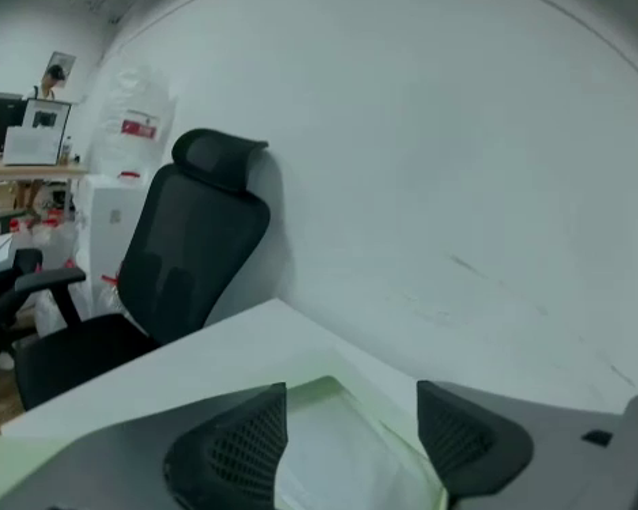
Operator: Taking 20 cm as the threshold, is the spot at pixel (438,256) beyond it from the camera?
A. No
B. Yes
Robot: B
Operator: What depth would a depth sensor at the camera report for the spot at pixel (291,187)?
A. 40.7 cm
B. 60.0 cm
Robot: B
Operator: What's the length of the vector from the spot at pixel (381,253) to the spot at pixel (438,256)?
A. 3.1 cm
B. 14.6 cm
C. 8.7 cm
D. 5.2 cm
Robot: B
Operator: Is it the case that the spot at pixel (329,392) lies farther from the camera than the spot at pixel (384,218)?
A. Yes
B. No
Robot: B
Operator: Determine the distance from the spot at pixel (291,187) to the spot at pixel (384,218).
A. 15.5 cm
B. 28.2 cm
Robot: B
